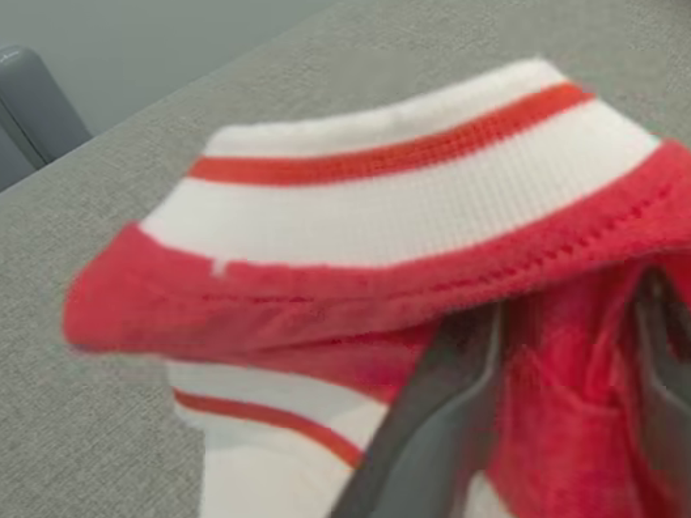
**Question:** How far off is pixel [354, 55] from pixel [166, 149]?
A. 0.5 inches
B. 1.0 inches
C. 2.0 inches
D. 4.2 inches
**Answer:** D

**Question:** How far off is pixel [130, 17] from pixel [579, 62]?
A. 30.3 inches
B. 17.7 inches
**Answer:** B

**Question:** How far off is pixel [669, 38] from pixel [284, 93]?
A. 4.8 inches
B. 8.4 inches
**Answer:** B

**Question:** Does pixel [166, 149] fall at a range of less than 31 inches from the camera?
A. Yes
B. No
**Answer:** A

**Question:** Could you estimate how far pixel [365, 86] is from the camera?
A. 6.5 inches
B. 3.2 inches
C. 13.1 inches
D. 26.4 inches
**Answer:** C

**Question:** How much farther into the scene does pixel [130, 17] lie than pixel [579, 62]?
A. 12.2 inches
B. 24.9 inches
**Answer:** A

